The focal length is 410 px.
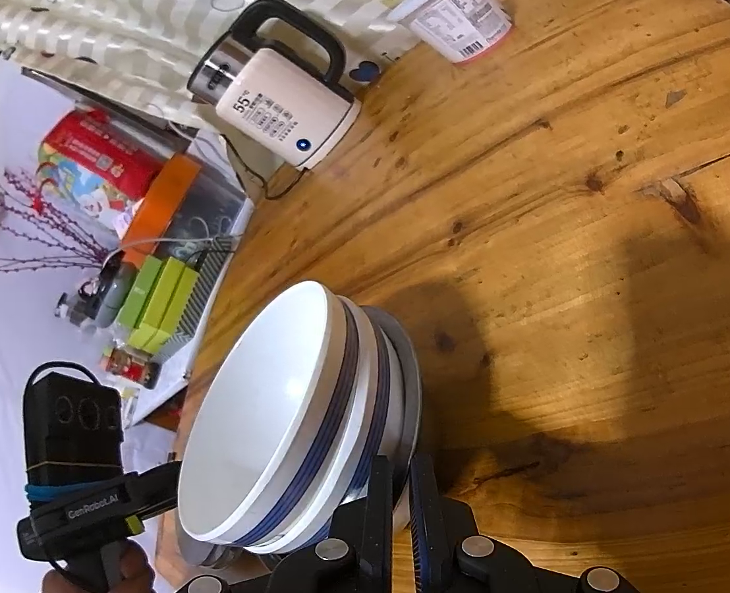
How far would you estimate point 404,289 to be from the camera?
256 mm

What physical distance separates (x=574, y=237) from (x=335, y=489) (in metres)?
0.150

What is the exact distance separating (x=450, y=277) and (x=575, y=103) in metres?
0.145

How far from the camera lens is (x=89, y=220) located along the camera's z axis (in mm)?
969

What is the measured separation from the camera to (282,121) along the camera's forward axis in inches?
20.93

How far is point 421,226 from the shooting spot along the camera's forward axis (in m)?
0.277

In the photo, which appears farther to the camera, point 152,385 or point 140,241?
point 152,385

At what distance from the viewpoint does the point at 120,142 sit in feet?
2.551

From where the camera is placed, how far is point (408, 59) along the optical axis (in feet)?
1.766

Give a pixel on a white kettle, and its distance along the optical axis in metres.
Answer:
[279, 106], 0.516 metres

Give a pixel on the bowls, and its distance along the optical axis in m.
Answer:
(273, 415), 0.183 m

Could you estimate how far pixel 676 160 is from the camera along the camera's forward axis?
0.141 meters

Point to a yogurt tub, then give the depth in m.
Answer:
[460, 22], 0.327 m

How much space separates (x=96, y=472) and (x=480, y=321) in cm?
25.9

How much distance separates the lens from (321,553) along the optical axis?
0.070m

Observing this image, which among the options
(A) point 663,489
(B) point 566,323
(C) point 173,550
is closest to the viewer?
(A) point 663,489

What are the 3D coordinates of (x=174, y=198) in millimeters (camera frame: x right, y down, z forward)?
(-416, -226, 804)

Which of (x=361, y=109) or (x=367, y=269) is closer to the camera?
(x=367, y=269)

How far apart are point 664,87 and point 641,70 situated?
30 mm

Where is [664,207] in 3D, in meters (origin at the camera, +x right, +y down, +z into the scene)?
(0.127, -0.045, 0.138)
